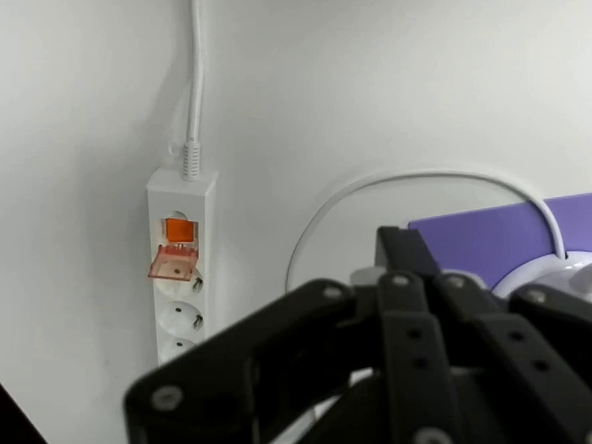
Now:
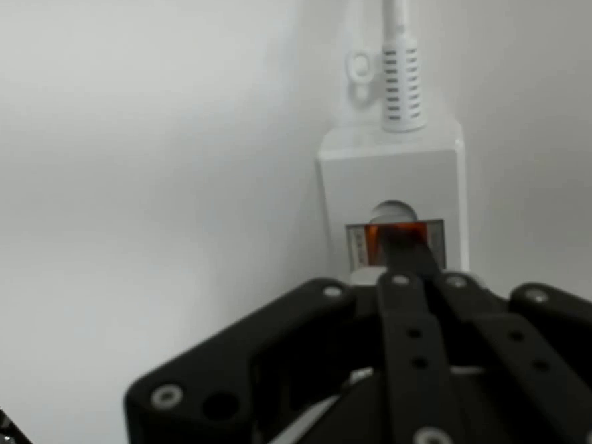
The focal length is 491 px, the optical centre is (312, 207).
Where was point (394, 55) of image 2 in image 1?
[187, 149]
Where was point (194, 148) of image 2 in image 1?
[86, 161]
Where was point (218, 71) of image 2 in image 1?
[105, 128]
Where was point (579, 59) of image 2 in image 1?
[271, 161]
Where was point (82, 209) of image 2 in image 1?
[11, 179]
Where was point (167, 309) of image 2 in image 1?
[55, 241]
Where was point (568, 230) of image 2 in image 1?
[265, 230]
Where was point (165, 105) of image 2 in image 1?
[72, 137]
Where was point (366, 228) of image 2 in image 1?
[166, 220]
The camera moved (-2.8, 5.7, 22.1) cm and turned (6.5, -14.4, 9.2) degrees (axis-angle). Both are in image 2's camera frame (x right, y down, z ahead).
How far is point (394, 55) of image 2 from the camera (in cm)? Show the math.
In image 1: (187, 149)
Lens distortion: small
Corrected for the turn = (187, 149) rotated by (-6.5, 14.4, -9.2) degrees = (310, 216)
Shift in y = 216 − 55 = 161 px
Pixels from centre = 216 − 207 = 9 px
Depth = (focal length × move down − pixels from centre × move ahead) / shift = (491 × 5.7 − 9 × 22.1) / 161 = (2798.7 − 198.9) / 161 = 2599.8 / 161 = 16.1 cm
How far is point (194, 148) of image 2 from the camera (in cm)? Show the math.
In image 1: (86, 161)
Lens distortion: small
Corrected for the turn = (86, 161) rotated by (-6.5, 14.4, -9.2) degrees = (223, 243)
Shift in y = 243 − 148 = 95 px
Pixels from centre = 243 − 207 = 36 px
Depth = (focal length × move down − pixels from centre × move ahead) / shift = (491 × 5.7 − 36 × 22.1) / 95 = (2798.7 − 795.6) / 95 = 2003.1 / 95 = 21.1 cm
